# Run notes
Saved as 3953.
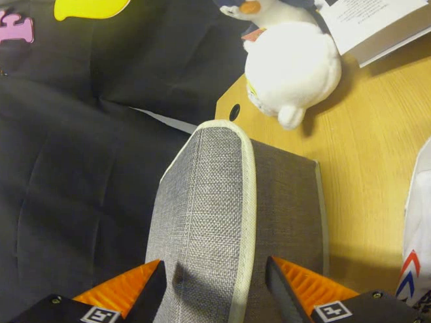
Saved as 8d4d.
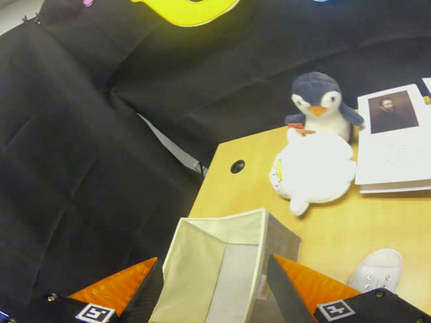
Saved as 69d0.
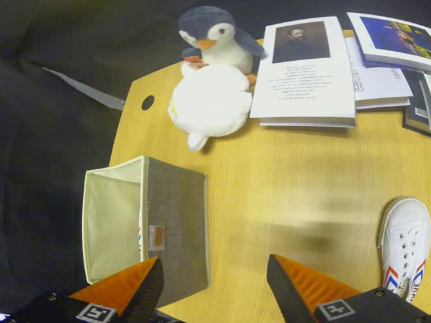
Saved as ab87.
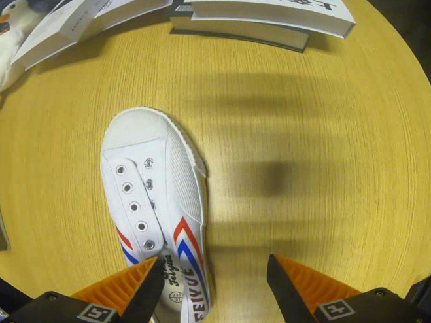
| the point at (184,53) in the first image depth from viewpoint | 0.643 m |
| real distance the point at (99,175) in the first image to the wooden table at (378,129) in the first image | 1.002 m |
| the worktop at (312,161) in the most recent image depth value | 0.194 m |
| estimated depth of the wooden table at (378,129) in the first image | 0.186 m |
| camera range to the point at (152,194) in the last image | 0.161 m |
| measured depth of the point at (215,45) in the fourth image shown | 0.210 m |
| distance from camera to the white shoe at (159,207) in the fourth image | 0.159 m |
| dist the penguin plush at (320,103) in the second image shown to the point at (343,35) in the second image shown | 0.287 m |
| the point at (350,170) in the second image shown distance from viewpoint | 0.340 m |
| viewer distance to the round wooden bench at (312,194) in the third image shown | 0.081 m |
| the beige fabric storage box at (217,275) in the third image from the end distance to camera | 0.453 m |
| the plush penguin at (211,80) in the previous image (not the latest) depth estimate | 0.088 m |
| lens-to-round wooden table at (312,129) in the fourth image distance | 0.195 m |
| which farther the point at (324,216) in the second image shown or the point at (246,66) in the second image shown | the point at (246,66) in the second image shown |
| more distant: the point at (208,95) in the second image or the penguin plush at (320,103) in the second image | the point at (208,95) in the second image |
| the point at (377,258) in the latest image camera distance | 0.178 m |
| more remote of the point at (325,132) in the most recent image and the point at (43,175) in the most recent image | the point at (43,175) in the most recent image |
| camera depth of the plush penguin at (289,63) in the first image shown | 0.232 m |
